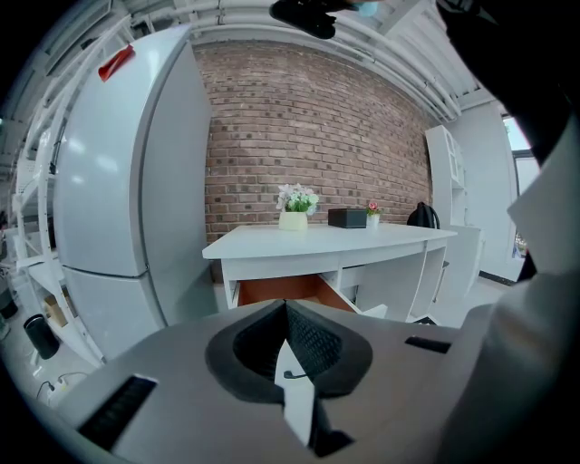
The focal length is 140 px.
[request] Is the separation between the black box near x=346, y=217 and the camera under 37 cm?
[reply] No
[request] What's the range from the camera to the spot at pixel x=329, y=255?
[reply] Approx. 36.5 cm
[request] is the camera less than 80 cm away from the plant pot near x=296, y=217
[reply] Yes
[request] From where this photo was taken, how far away is the brick wall near x=308, y=126?
[reply] Approx. 82.6 cm
[request] Judge whether the spot at pixel x=321, y=212 lies more than 70 cm away from the camera.
[reply] Yes
[request] How much is the distance from the spot at pixel x=329, y=255 to the plant pot near x=296, y=217?
[reply] Approx. 24.1 cm
[request] Determine whether the spot at pixel x=383, y=174 is positioned farther from the camera than the spot at pixel x=339, y=110.
[reply] Yes
[request] Determine whether the spot at pixel x=343, y=244 is positioned farther from the camera than the spot at pixel x=173, y=211.
[reply] No
